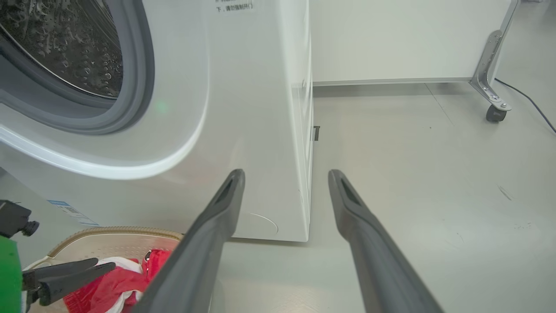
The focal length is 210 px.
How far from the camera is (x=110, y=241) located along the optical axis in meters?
0.40

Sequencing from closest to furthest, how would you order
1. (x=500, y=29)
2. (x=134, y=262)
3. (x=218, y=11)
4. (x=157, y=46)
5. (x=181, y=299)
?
(x=181, y=299), (x=218, y=11), (x=157, y=46), (x=134, y=262), (x=500, y=29)

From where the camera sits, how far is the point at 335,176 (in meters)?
0.11

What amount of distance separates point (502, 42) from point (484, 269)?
0.75 metres

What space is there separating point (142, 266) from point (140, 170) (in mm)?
172

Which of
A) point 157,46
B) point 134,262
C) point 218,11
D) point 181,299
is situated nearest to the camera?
point 181,299

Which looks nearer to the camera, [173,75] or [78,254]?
[173,75]

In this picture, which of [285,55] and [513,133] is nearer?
[285,55]

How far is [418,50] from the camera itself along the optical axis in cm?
71.5

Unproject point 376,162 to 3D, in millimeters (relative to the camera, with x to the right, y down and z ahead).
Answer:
(293, -31, 624)

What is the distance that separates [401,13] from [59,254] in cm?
107.1

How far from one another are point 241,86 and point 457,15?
0.83 meters

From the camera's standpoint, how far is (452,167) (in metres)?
0.57

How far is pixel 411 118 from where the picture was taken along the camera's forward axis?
75.1 centimetres

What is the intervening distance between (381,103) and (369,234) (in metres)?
0.92

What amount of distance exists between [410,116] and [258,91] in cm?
74.7

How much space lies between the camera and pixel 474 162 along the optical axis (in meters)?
0.57

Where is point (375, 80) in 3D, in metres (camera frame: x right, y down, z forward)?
(0.381, -0.360, 0.814)

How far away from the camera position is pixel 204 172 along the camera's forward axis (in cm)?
32.1

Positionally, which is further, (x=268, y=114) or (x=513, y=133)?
(x=513, y=133)

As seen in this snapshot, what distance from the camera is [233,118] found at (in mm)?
246

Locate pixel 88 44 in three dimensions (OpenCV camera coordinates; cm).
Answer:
(-47.4, -32.1, 50.8)

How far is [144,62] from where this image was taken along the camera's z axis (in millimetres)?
230
